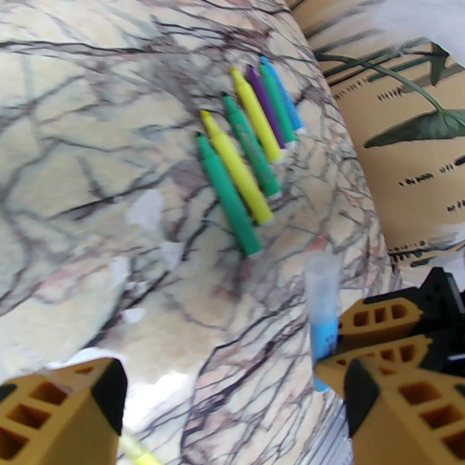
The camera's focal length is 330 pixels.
**Question:** If the left and right halves of the photo were swapped, would the pen cap at (322, 266) end up in the right half?
**Answer:** no

**Question:** From the camera's view, which of left or right makes the statement 'the pen cap at (322, 266) lies to the ___ of the green pen at (232, 203)' untrue?
**Answer:** left

**Question:** If the camera image were accidentally flipped horizontally once, which side of the gripper would the blue pen at (292, 113) be on, left or right?
**Answer:** left

**Question:** In a NumPy image array indexed as img[row, col] with row 0 at the top, is the row index of the blue pen at (292, 113) smaller than that of the pen cap at (322, 266)?
**Answer:** yes

